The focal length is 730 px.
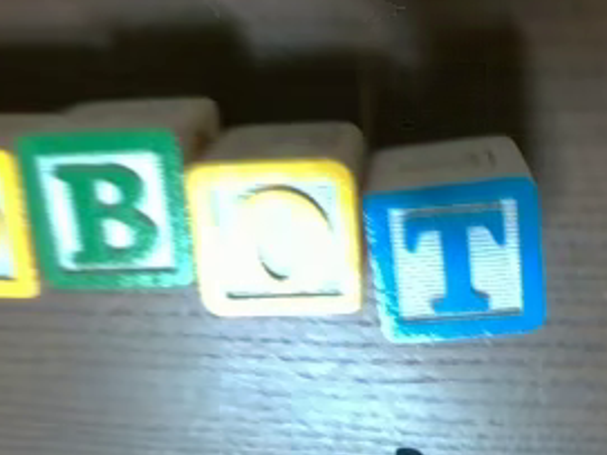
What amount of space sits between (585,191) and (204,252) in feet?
0.264

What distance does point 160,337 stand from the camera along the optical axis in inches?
6.99

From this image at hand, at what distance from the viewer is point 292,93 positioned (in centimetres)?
15.3

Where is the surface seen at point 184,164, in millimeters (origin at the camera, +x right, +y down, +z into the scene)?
(-21, -11, 132)

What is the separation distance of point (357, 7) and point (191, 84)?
38 millimetres

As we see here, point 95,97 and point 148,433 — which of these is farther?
point 148,433

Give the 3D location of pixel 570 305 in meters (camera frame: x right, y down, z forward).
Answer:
(0.060, 0.018, 0.160)

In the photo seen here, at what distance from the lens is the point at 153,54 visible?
0.507ft

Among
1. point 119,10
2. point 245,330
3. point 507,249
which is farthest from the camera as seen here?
point 245,330

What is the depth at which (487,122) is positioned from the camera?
14.9 centimetres

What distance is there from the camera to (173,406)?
0.184 meters

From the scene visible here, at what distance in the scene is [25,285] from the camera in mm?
143

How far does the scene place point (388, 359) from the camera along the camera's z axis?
0.171 metres

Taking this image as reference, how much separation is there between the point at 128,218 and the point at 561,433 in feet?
0.372

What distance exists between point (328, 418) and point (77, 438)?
6.7cm

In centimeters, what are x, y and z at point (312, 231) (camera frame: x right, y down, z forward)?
(0.2, 0.1, 13.0)

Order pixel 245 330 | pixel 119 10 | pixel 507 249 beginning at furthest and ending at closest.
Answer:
pixel 245 330, pixel 119 10, pixel 507 249

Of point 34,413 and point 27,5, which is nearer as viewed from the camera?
point 27,5

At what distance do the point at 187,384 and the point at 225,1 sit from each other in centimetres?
9.1

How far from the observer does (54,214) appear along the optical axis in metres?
0.137

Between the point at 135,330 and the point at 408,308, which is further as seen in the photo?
the point at 135,330

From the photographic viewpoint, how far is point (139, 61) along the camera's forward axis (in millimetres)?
156

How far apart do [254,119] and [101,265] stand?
0.044m
